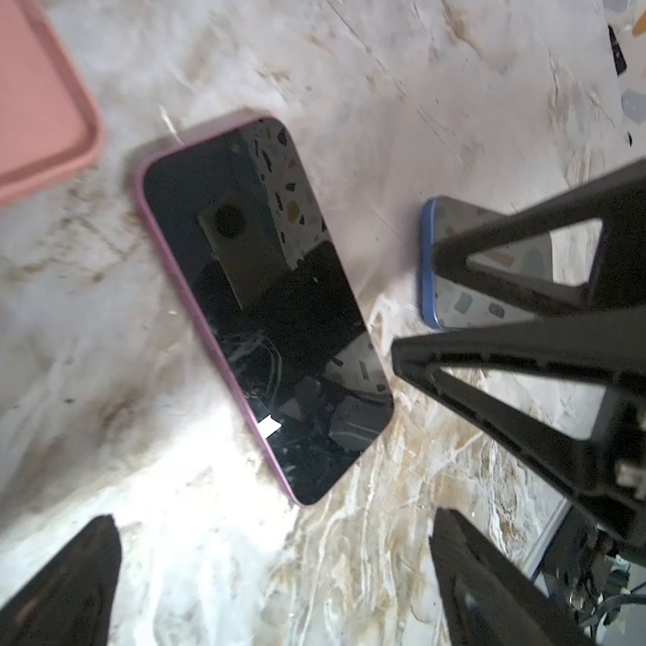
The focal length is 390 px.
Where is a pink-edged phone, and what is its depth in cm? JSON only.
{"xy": [224, 194], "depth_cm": 15.3}
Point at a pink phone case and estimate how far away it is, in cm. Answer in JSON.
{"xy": [209, 133], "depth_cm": 15.9}
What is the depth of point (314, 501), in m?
0.173
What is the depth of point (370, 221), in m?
0.205
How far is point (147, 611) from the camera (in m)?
0.140
